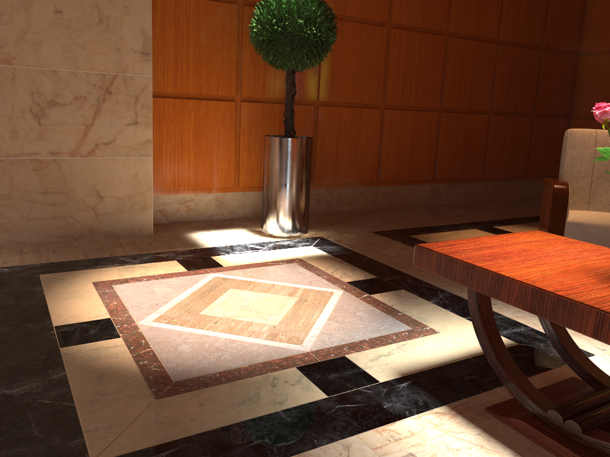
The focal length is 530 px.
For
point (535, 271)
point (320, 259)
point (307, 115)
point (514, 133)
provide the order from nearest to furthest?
point (535, 271) → point (320, 259) → point (307, 115) → point (514, 133)

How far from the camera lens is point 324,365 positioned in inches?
84.1

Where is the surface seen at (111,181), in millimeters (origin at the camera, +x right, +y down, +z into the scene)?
(-1416, -192, 3865)

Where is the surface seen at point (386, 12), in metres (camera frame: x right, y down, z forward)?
(0.80, -1.92, 5.20)

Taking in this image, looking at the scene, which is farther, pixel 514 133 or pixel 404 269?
pixel 514 133

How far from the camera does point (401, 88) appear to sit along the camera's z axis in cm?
547

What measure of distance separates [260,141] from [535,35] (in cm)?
384

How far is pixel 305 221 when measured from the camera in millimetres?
4308

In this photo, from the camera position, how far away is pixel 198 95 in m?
4.42

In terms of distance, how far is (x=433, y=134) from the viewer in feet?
19.1

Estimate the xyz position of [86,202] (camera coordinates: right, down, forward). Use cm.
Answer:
(-158, -3, 381)

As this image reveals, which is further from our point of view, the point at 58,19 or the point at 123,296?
the point at 58,19

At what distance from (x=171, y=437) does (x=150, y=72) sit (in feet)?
9.50

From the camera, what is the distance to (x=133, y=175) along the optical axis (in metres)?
3.94

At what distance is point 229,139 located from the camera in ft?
15.1

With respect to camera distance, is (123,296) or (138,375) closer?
(138,375)

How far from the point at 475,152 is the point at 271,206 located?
3077mm

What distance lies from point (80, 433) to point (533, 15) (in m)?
6.48

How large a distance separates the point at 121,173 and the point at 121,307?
1543mm

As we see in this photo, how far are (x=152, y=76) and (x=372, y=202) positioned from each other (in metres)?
2.57

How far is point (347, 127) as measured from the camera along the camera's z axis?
5216 millimetres

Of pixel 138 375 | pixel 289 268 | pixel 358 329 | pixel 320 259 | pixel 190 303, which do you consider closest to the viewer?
pixel 138 375

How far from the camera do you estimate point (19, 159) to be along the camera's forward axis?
354 centimetres
